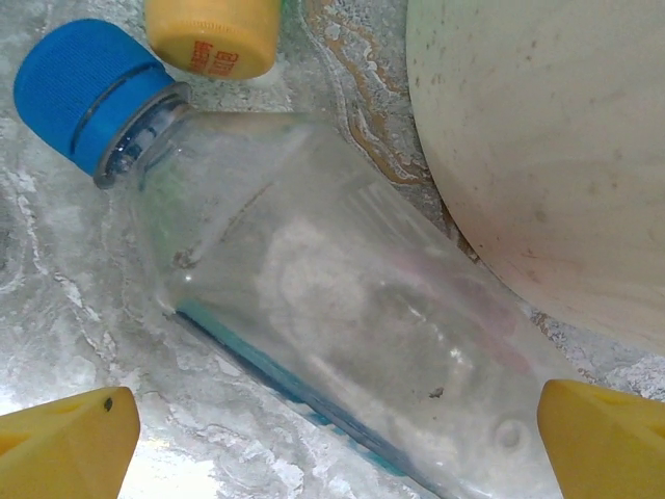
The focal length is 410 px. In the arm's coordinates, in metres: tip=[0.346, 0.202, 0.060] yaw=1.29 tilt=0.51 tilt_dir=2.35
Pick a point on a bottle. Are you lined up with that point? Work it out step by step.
Bottle: pixel (281, 246)
Where the gripper would land: (338, 403)
Gap right in the picture ≈ -0.014 m
Gap up in the picture ≈ 0.037 m
Picture right, in the arm's axes = (cos(yaw), sin(yaw)) = (cos(1.29), sin(1.29)) = (0.277, 0.961)
Picture up, in the arm's axes = (-sin(yaw), cos(yaw)) = (-0.961, 0.277)
Move = gap right × picture right + gap up × picture up = -0.014 × (0.277, 0.961) + 0.037 × (-0.961, 0.277) = (-0.039, -0.003) m
Goal = tip + move = (0.346, 0.202) + (-0.039, -0.003) = (0.307, 0.199) m
Distance to move = √((-0.039)² + (-0.003)²) = 0.039 m
Lined up (within 0.02 m)? 0.039 ≥ 0.02, so no
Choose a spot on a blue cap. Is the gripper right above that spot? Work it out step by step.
Blue cap: pixel (86, 78)
Where the gripper would land: (338, 403)
Gap right in the picture ≈ -0.051 m
Gap up in the picture ≈ 0.071 m
Picture right, in the arm's axes = (cos(yaw), sin(yaw)) = (cos(1.29), sin(1.29)) = (0.277, 0.961)
Picture up, in the arm's axes = (-sin(yaw), cos(yaw)) = (-0.961, 0.277)
Move = gap right × picture right + gap up × picture up = -0.051 × (0.277, 0.961) + 0.071 × (-0.961, 0.277) = (-0.082, -0.029) m
Goal = tip + move = (0.346, 0.202) + (-0.082, -0.029) = (0.264, 0.173) m
Distance to move = √((-0.082)² + (-0.029)²) = 0.087 m
Lined up (within 0.02 m)? 0.087 ≥ 0.02, so no
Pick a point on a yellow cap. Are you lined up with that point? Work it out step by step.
Yellow cap: pixel (215, 38)
Where the gripper would land: (338, 403)
Gap right in the picture ≈ -0.026 m
Gap up in the picture ≈ 0.082 m
Picture right, in the arm's axes = (cos(yaw), sin(yaw)) = (cos(1.29), sin(1.29)) = (0.277, 0.961)
Picture up, in the arm's axes = (-sin(yaw), cos(yaw)) = (-0.961, 0.277)
Move = gap right × picture right + gap up × picture up = -0.026 × (0.277, 0.961) + 0.082 × (-0.961, 0.277) = (-0.086, -0.002) m
Goal = tip + move = (0.346, 0.202) + (-0.086, -0.002) = (0.260, 0.200) m
Distance to move = √((-0.086)² + (-0.002)²) = 0.086 m
Lined up (within 0.02 m)? 0.086 ≥ 0.02, so no
